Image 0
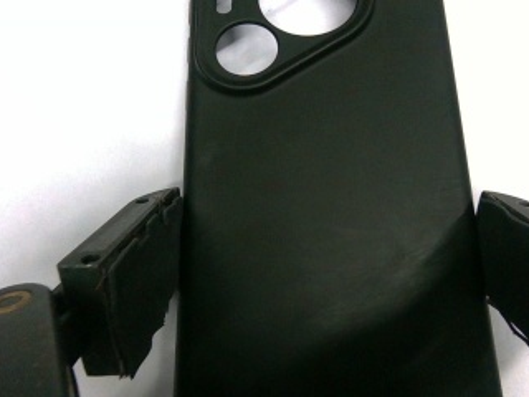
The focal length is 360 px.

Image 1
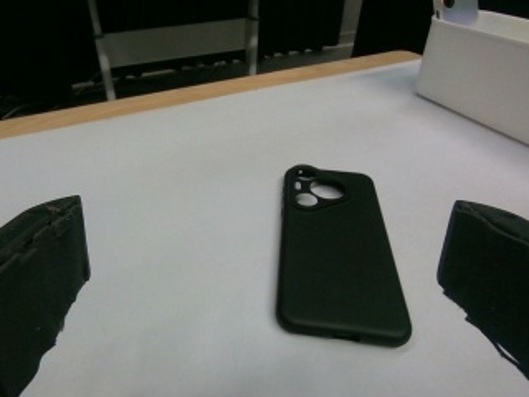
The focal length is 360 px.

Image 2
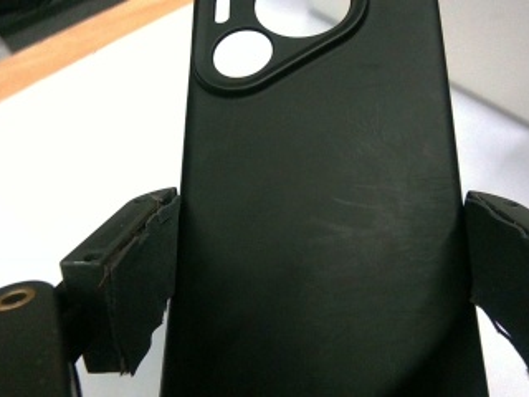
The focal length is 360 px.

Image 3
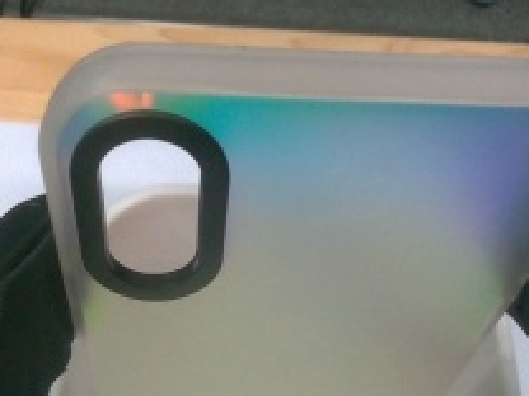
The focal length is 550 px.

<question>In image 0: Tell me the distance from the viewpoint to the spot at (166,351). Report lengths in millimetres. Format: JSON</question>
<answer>{"result_mm": 88}</answer>
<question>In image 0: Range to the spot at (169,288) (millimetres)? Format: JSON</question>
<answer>{"result_mm": 83}</answer>
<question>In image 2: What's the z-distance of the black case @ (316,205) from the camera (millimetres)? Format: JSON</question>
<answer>{"result_mm": 96}</answer>
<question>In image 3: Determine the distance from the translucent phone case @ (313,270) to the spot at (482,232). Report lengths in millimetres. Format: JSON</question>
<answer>{"result_mm": 23}</answer>
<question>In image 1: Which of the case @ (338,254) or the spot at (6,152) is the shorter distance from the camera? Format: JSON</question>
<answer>{"result": "case @ (338,254)"}</answer>
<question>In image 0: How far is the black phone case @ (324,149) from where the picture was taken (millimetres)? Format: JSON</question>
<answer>{"result_mm": 91}</answer>
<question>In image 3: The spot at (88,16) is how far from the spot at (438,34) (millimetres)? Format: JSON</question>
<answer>{"result_mm": 816}</answer>
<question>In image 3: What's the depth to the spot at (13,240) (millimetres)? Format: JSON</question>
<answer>{"result_mm": 76}</answer>
